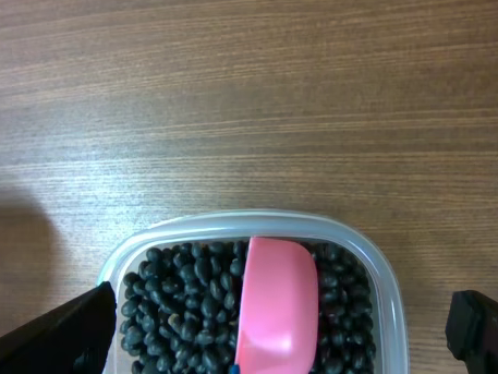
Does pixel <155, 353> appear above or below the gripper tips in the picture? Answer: below
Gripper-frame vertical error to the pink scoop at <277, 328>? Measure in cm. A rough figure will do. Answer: 5 cm down
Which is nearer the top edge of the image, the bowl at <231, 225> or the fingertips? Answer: the bowl at <231, 225>
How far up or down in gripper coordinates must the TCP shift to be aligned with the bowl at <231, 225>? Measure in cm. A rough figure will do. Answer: 3 cm down
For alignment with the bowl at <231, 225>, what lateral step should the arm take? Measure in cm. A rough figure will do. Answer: 3 cm to the left
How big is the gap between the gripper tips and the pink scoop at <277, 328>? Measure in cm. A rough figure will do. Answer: 6 cm
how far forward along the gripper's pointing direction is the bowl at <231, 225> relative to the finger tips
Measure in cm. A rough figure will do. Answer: 8 cm
